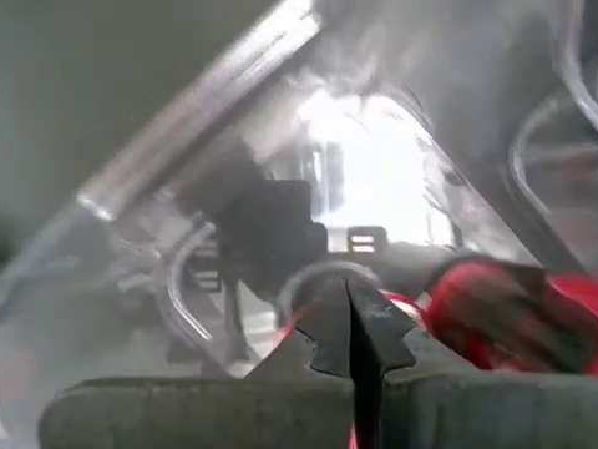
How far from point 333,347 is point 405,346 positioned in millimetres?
12

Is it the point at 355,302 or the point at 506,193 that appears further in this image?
the point at 506,193

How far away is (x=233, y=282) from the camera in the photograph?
0.663ft

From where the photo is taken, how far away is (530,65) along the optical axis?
0.652 feet

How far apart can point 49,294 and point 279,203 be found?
0.122m

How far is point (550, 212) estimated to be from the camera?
0.201m

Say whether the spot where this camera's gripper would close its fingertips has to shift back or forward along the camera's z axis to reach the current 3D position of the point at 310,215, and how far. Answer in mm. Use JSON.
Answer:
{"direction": "forward", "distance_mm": 91}

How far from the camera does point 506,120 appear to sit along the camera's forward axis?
20.0cm

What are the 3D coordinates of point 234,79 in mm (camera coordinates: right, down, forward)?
(-31, -70, 194)

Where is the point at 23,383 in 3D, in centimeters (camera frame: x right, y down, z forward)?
(-13.8, 8.0, 19.9)

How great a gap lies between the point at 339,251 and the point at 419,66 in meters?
0.098

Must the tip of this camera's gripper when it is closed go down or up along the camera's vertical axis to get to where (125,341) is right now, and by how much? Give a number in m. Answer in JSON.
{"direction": "down", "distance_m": 0.039}

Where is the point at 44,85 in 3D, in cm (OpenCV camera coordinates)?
(-12.1, -6.6, 19.0)

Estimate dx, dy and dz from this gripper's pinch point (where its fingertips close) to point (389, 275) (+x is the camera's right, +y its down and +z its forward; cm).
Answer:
(3.5, 0.6, 9.4)

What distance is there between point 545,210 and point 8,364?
278 mm

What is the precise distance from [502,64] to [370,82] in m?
0.066

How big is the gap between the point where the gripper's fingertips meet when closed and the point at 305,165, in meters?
0.102

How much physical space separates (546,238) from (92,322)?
9.05 inches

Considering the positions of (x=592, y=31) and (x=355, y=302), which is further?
(x=592, y=31)

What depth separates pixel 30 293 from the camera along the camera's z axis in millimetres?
197

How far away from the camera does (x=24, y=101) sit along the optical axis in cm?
19.0

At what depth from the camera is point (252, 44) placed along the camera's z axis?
0.634 ft

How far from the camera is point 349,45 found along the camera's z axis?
19.5 cm

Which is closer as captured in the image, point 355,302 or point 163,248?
point 355,302

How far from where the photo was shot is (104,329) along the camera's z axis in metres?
0.200
